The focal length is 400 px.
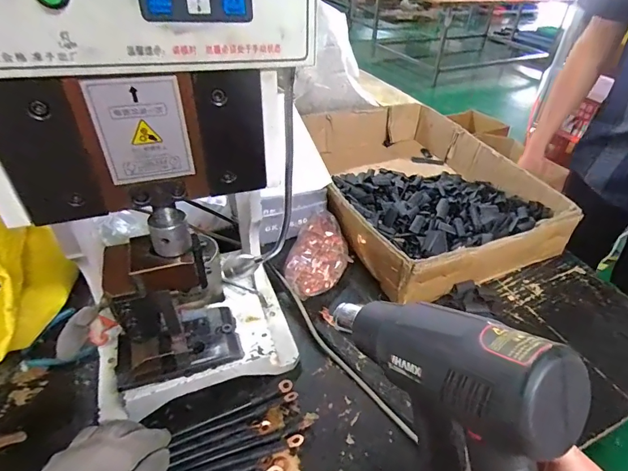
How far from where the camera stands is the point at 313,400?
507mm

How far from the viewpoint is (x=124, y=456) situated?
15.79 inches

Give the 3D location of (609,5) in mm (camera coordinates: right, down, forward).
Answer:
(628, -490, 787)

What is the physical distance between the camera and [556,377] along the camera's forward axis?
201 mm

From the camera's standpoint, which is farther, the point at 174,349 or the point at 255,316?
the point at 255,316

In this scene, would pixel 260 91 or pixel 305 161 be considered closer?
pixel 260 91

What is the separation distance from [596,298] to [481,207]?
9.89 inches

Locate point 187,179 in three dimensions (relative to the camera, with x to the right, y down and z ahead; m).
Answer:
(-0.106, -0.048, 0.348)

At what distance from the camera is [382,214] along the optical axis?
0.76 meters

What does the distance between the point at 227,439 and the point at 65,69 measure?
39.4 centimetres

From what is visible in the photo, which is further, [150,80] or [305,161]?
[305,161]

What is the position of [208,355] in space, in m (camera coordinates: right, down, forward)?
(-0.125, 0.145, 0.494)

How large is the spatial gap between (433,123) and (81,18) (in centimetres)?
87.1

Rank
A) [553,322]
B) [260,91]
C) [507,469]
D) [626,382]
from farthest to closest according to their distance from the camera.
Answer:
[553,322], [626,382], [260,91], [507,469]

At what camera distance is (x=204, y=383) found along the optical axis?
493 millimetres

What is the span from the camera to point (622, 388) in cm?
50.7

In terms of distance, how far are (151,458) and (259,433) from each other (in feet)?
0.37

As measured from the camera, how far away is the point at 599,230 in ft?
3.24

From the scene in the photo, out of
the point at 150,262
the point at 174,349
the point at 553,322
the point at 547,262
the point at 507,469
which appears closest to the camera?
the point at 507,469

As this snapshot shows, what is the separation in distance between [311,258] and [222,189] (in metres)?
0.33

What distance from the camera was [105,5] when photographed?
0.25 meters

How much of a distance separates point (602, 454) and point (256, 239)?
1382 mm

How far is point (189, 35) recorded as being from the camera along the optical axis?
28.0cm
